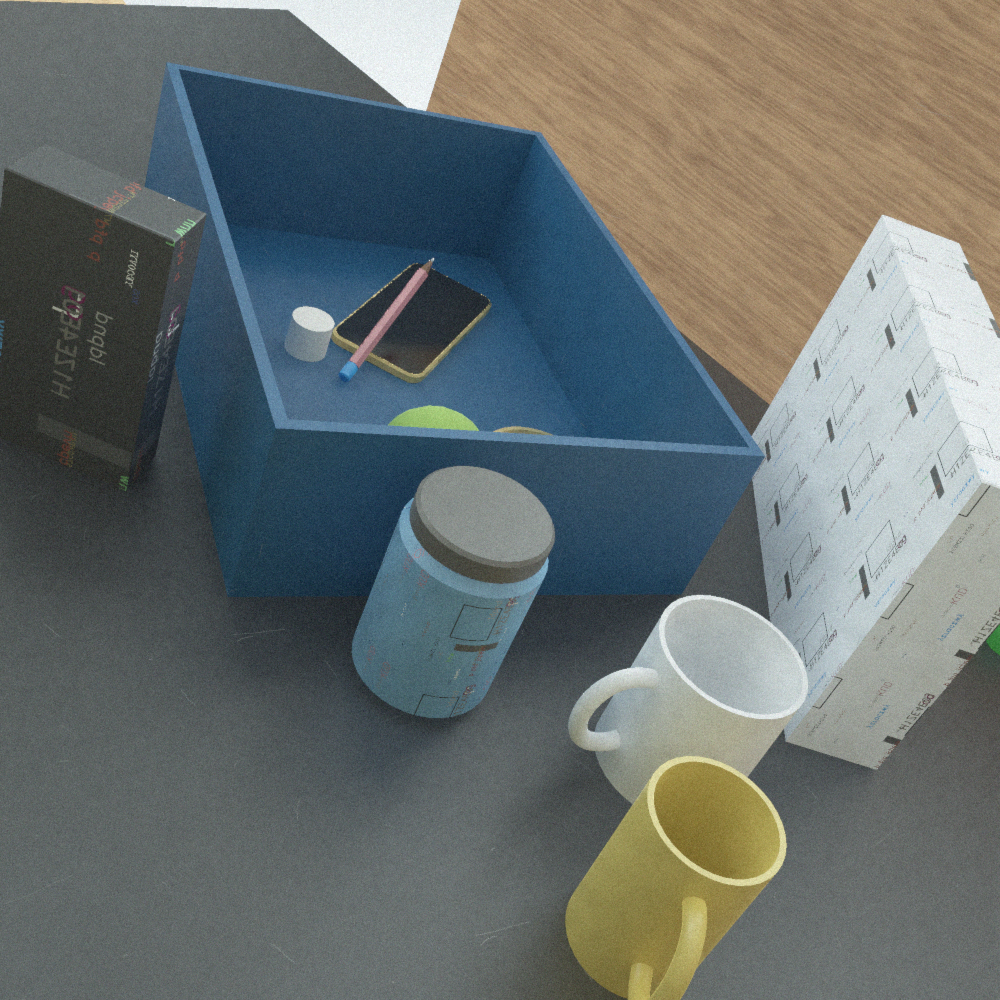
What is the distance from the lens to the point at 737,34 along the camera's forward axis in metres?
1.275

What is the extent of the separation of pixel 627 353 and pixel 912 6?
0.541 m

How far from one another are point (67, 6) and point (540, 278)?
1.838ft

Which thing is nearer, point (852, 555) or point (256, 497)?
point (256, 497)

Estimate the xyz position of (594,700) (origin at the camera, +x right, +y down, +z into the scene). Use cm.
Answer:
(4.7, 10.0, 61.6)

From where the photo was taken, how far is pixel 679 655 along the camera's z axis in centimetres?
69.2

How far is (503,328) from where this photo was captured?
981 millimetres

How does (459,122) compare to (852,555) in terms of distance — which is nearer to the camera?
(852,555)

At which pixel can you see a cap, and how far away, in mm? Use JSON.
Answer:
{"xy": [309, 334], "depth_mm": 842}

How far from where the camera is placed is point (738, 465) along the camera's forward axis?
0.733 metres

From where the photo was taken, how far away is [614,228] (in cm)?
144.7

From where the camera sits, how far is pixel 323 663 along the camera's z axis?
0.658 meters

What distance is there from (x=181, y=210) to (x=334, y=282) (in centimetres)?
32.1

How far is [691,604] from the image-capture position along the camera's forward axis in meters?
0.661

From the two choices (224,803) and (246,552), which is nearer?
(224,803)

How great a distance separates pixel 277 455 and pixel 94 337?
12.7 centimetres

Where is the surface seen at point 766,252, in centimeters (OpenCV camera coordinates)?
(28.4, -26.4, 131.4)

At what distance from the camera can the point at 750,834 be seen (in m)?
0.561
